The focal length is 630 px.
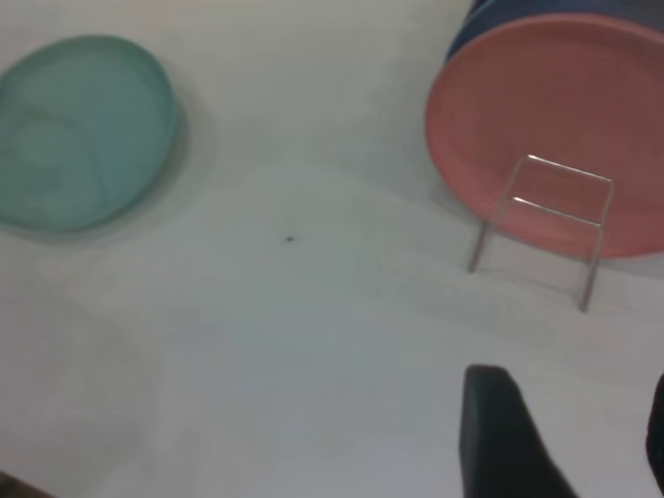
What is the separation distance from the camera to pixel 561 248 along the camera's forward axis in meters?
0.49

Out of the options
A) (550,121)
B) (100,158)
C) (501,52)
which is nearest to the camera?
(501,52)

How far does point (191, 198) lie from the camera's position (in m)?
0.56

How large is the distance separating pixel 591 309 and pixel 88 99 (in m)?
0.50

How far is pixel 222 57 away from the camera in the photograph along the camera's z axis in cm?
65.1

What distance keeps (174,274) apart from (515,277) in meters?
0.27

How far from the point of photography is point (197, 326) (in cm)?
49.8

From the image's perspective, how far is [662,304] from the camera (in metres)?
0.47

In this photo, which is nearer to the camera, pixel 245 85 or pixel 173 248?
pixel 173 248

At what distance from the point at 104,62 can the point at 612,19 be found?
0.50 metres

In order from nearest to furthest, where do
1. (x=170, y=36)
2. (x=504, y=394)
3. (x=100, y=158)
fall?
(x=504, y=394)
(x=100, y=158)
(x=170, y=36)

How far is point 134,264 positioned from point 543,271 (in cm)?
33.2

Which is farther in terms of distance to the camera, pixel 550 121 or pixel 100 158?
pixel 100 158

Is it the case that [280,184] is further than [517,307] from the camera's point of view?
Yes

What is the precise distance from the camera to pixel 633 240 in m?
0.46

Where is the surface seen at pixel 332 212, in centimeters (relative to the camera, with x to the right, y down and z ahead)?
(0.5, -3.6, 54.0)

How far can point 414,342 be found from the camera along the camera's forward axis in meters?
0.47

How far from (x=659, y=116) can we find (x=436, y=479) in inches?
10.59

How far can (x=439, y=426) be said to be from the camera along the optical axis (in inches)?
17.24

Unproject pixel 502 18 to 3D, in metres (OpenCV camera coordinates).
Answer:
(0.105, -0.142, 0.381)

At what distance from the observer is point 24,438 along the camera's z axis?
18.42 inches

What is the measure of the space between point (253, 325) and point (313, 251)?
7.9 cm

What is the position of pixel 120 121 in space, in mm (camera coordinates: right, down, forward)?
(-198, -128, 612)
